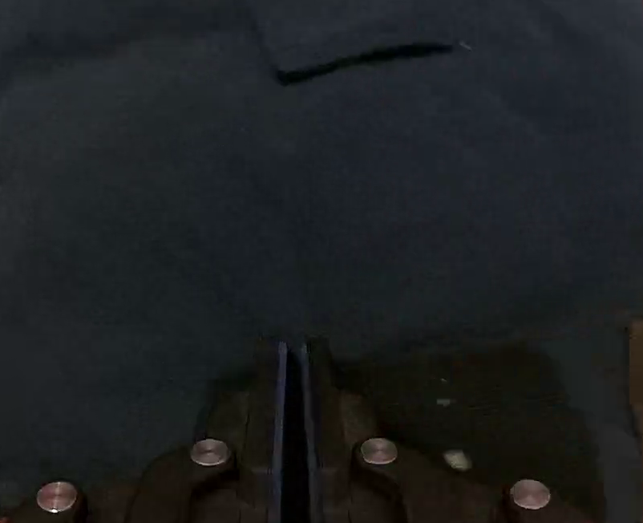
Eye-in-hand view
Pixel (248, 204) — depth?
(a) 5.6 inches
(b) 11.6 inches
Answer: (a) 5.6 inches
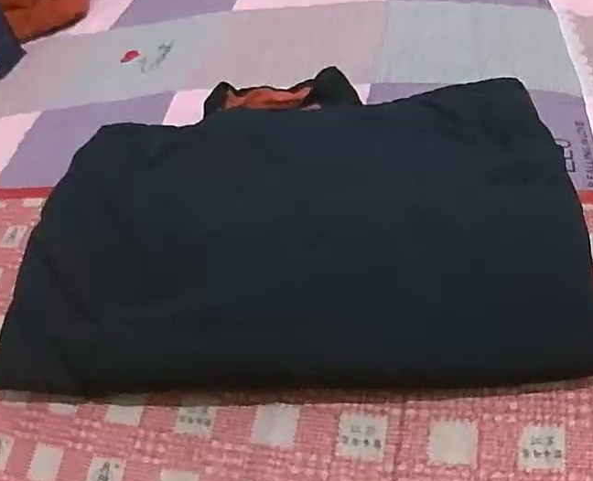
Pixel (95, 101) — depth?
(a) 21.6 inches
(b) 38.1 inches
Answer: (b) 38.1 inches
